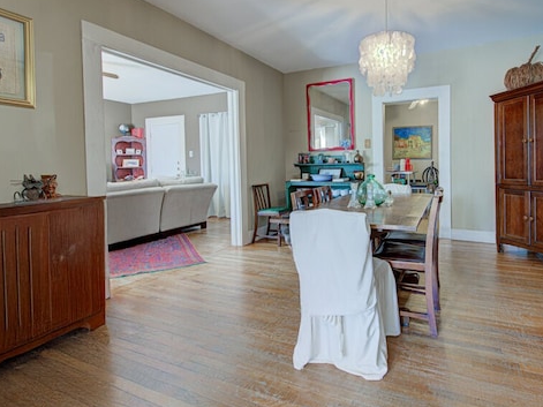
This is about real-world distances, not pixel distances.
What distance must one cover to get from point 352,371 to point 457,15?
138 inches

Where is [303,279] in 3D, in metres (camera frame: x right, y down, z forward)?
(0.18, 0.40, 1.79)

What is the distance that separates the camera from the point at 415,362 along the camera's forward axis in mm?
1743

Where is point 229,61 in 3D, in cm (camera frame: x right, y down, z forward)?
(-50, -179, 429)

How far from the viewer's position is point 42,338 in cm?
211

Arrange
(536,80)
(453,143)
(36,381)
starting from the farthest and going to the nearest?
1. (453,143)
2. (536,80)
3. (36,381)

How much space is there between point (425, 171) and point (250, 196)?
179 inches

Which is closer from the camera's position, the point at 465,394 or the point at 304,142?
the point at 465,394

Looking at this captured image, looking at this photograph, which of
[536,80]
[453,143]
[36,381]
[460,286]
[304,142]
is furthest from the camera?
[304,142]

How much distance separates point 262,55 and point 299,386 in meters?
4.22

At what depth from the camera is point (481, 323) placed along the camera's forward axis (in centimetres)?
210

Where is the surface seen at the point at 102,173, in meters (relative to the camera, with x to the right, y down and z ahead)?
(-1.35, -0.25, 2.90)

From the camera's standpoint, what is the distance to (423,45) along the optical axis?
13.5 feet

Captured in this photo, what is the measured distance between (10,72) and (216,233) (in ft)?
11.7

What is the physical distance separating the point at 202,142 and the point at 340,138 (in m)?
3.35

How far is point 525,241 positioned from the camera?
10.7ft

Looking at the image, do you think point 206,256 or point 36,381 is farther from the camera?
point 206,256

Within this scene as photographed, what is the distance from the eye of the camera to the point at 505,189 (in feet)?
11.4

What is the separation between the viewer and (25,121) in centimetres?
242

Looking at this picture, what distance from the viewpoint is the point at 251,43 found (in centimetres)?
417

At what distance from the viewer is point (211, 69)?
3978 millimetres

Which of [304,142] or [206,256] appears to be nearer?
[206,256]

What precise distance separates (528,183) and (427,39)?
6.86 ft
